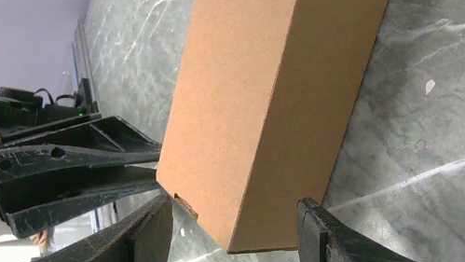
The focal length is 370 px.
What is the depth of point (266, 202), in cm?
16.5
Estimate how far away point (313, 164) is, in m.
0.174
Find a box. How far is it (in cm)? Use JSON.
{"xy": [288, 13], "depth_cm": 14.3}
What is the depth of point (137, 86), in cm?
43.2
